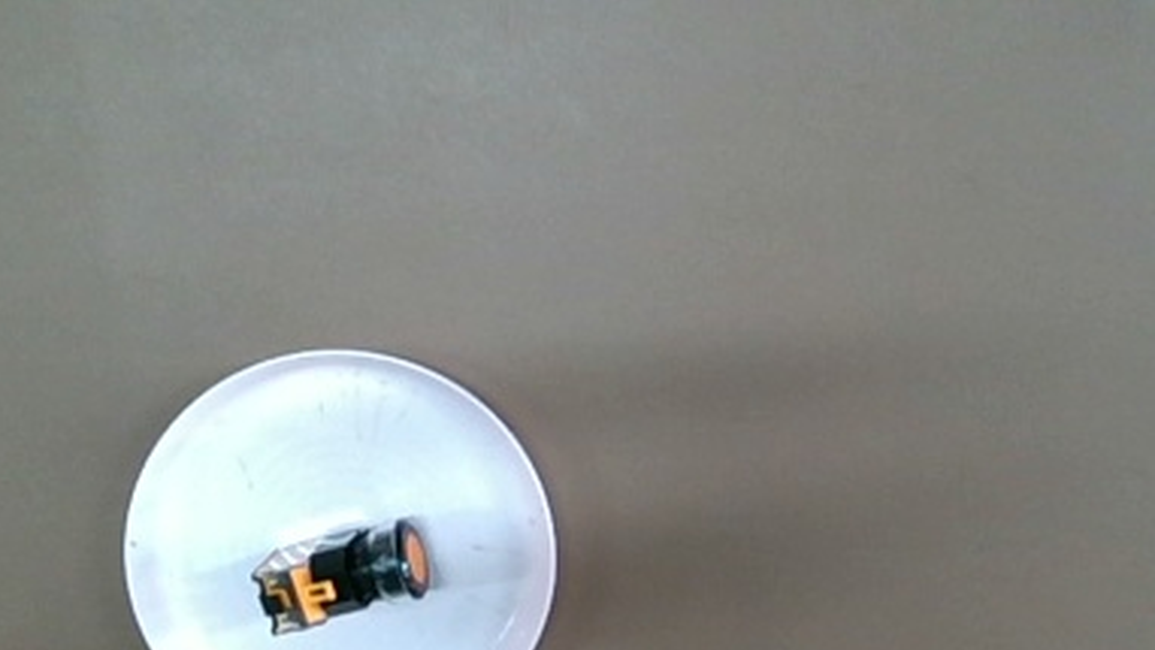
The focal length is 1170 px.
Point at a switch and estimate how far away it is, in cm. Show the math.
Location: (346, 572)
Opposite edges: (262, 598), (427, 550)
Span in pixels = sqrt((427 - 262)^2 + (598 - 550)^2) = 172 px
Real span ≈ 7.2 cm
Distance = focal length * real span / span in pixels = 1170 * 7.2 / 172 = 49.0 cm
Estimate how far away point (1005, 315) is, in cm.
51.9
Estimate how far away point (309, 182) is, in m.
0.493
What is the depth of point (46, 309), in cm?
49.7
